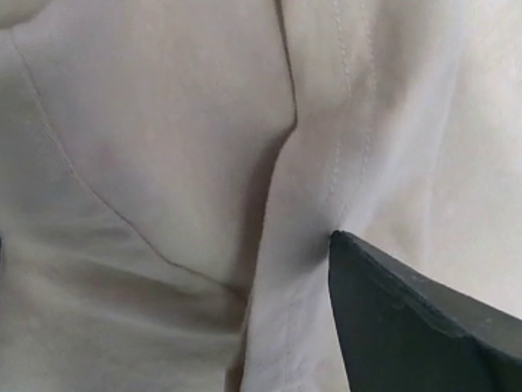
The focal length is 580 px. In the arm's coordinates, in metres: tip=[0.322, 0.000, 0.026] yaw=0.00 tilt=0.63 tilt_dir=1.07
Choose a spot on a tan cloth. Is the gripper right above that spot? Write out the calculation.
Tan cloth: pixel (190, 46)
Where the gripper would land: (155, 234)
Error right in the picture ≈ 0.012 m
Error up in the picture ≈ 0.047 m
Picture right, in the arm's axes = (cos(yaw), sin(yaw)) = (cos(0.00), sin(0.00)) = (1.000, 0.000)
Picture up, in the arm's axes = (-sin(yaw), cos(yaw)) = (0.000, 1.000)
Move = error right × picture right + error up × picture up = 0.012 × (1.000, 0.000) + 0.047 × (0.000, 1.000) = (0.012, 0.047) m
Target = tip + move = (0.322, 0.000) + (0.012, 0.047) = (0.334, 0.047) m
Length of the move = √(0.012² + 0.047²) = 0.049 m
Lined up (within 0.02 m)? 0.049 ≥ 0.02, so no
